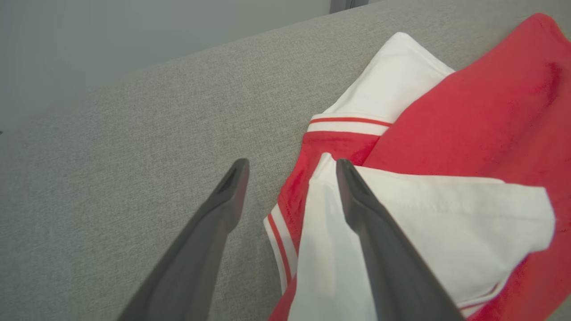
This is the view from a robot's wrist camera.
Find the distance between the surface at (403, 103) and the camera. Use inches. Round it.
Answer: 7 inches
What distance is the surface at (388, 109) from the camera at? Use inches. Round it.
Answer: 7 inches
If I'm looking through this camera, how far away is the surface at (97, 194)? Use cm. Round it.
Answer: 19 centimetres
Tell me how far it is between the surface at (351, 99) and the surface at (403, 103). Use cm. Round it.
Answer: 4 centimetres
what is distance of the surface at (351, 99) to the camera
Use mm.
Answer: 180 millimetres
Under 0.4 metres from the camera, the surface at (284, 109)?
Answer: yes
